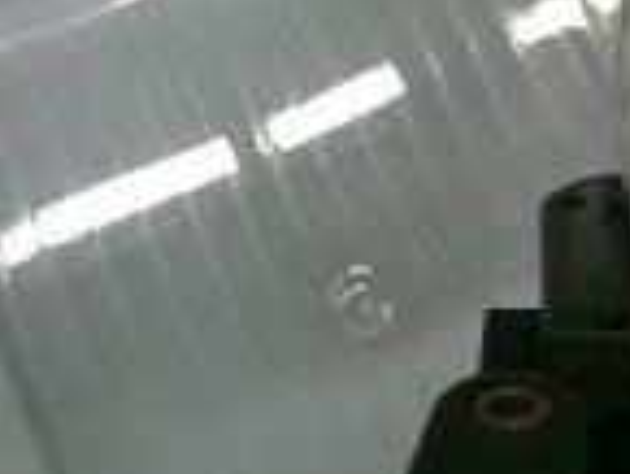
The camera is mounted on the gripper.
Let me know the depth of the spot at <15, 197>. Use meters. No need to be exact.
I'd estimate 0.22 m.

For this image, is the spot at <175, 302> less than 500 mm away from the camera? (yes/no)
Yes

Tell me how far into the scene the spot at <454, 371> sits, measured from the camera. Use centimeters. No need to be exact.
About 21 cm.

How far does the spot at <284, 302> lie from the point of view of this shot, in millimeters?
It's roughly 213 mm from the lens.

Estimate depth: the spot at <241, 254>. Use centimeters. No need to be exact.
Roughly 22 cm from the viewpoint.

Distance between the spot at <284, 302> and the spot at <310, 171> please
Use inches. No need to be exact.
Roughly 1 in in a straight line.

